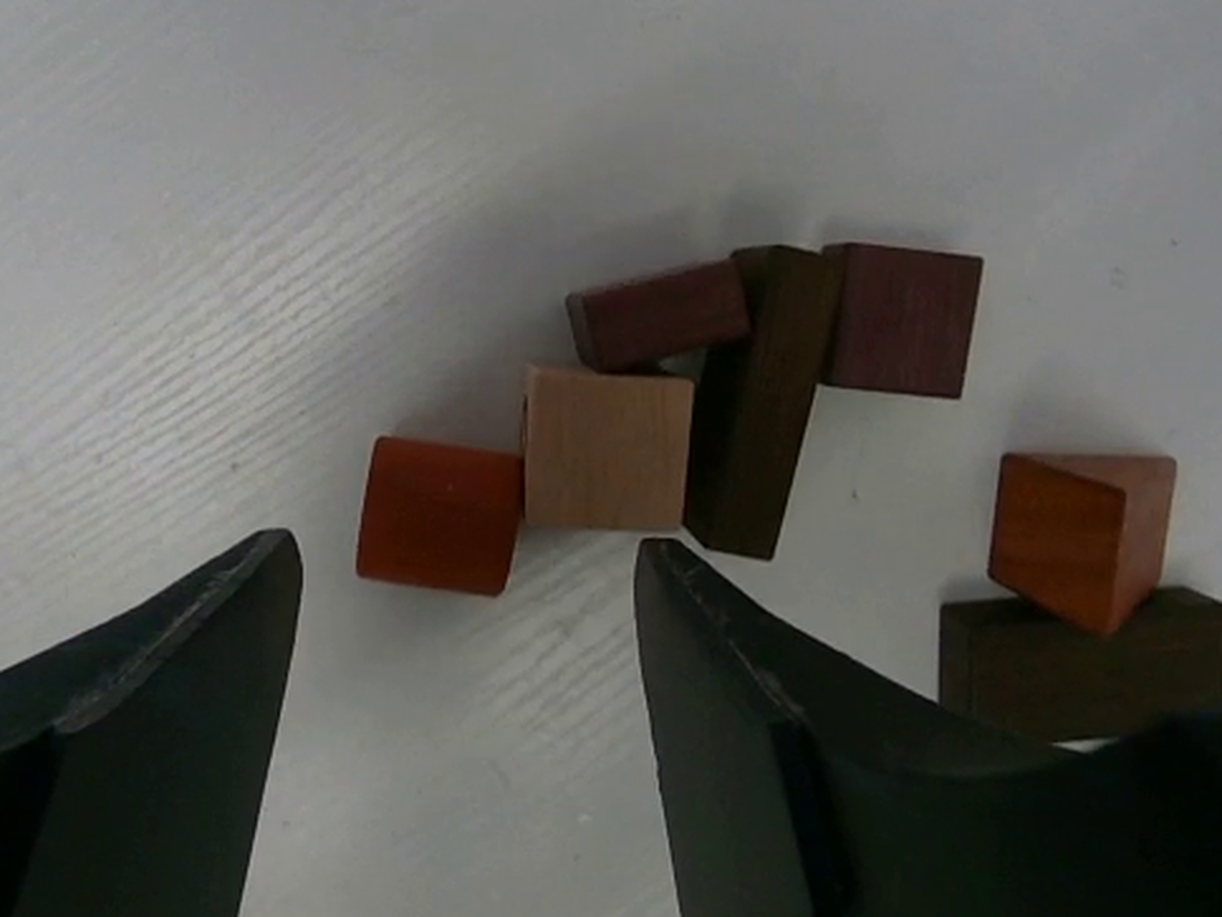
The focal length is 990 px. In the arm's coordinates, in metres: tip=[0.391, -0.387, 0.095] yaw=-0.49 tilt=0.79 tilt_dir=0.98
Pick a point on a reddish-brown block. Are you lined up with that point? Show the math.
Reddish-brown block: pixel (443, 509)
Spot straight below the gripper: (452, 511)
Gap right in the picture: about -0.001 m
Gap up in the picture: about 0.000 m
Picture right, in the arm's axes = (cos(yaw), sin(yaw)) = (cos(-0.49), sin(-0.49)) = (0.882, -0.471)
Picture up, in the arm's axes = (-sin(yaw), cos(yaw)) = (0.471, 0.882)
Move = gap right * picture right + gap up * picture up = -0.001 * (0.882, -0.471) + 0.000 * (0.471, 0.882) = (-0.001, 0.000) m
New position = tip + move = (0.391, -0.387) + (-0.001, 0.000) = (0.390, -0.387) m
Length of the move = sqrt((-0.001)^2 + 0.000^2) = 0.001 m
Lined up (within 0.02 m)? 0.001 < 0.02, so yes
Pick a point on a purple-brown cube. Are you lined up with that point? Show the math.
Purple-brown cube: pixel (640, 324)
Spot straight below the gripper: (452, 511)
Gap right in the picture: about 0.034 m
Gap up in the picture: about 0.035 m
Picture right, in the arm's axes = (cos(yaw), sin(yaw)) = (cos(-0.49), sin(-0.49)) = (0.882, -0.471)
Picture up, in the arm's axes = (-sin(yaw), cos(yaw)) = (0.471, 0.882)
Move = gap right * picture right + gap up * picture up = 0.034 * (0.882, -0.471) + 0.035 * (0.471, 0.882) = (0.046, 0.015) m
New position = tip + move = (0.391, -0.387) + (0.046, 0.015) = (0.437, -0.372) m
Length of the move = sqrt(0.046^2 + 0.015^2) = 0.048 m
Lined up (within 0.02 m)? 0.048 >= 0.02, so no
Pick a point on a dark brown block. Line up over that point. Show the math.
Dark brown block: pixel (1049, 680)
Spot straight below the gripper: (452, 511)
Gap right in the picture: about 0.130 m
Gap up in the picture: about -0.040 m
Picture right, in the arm's axes = (cos(yaw), sin(yaw)) = (cos(-0.49), sin(-0.49)) = (0.882, -0.471)
Picture up, in the arm's axes = (-sin(yaw), cos(yaw)) = (0.471, 0.882)
Move = gap right * picture right + gap up * picture up = 0.130 * (0.882, -0.471) + (-0.040) * (0.471, 0.882) = (0.096, -0.097) m
New position = tip + move = (0.391, -0.387) + (0.096, -0.097) = (0.487, -0.484) m
Length of the move = sqrt(0.096^2 + (-0.097)^2) = 0.136 m
Lined up before the move (within 0.02 m)? 0.136 >= 0.02, so no
